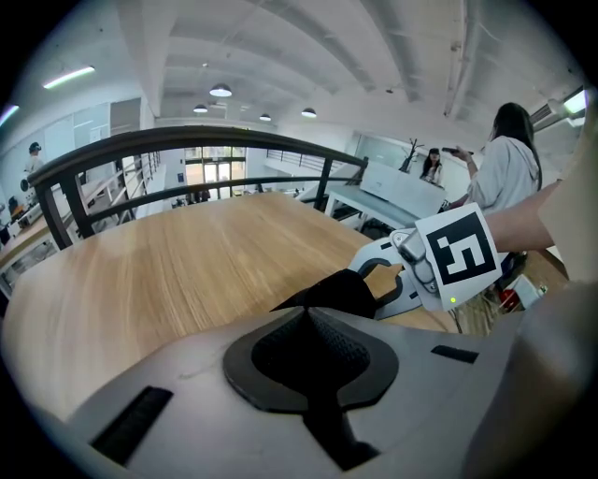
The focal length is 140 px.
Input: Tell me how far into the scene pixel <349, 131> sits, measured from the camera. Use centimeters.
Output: Roughly 415.0cm.
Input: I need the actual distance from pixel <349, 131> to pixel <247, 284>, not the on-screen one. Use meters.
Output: Roughly 5.728m.
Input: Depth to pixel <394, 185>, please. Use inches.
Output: Roughly 36.1in.
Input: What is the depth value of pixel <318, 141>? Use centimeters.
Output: Roughly 499.6cm.
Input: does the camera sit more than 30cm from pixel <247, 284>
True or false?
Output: False.
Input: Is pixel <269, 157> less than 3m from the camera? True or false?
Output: False.
